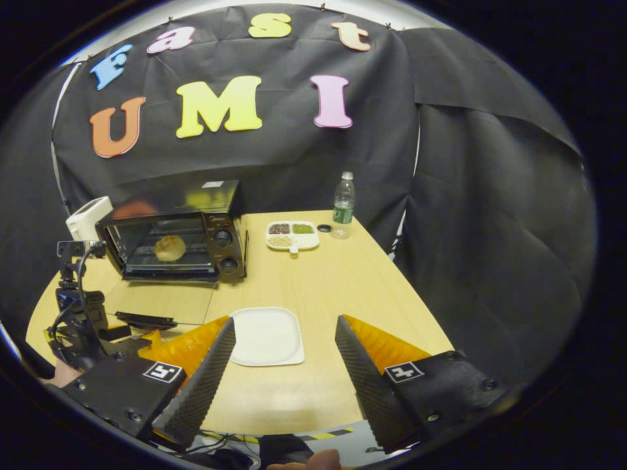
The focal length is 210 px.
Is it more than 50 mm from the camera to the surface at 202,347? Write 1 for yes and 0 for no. 1
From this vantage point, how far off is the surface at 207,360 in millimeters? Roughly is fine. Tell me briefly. Around 77 mm.
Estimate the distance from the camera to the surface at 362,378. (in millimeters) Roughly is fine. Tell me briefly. Approximately 82 mm.
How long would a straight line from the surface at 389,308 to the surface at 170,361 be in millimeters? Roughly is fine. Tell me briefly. Looks like 421 mm.
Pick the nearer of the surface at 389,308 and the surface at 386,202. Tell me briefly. The surface at 389,308 sits closer.
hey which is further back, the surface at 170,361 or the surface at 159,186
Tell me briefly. That's the surface at 159,186.
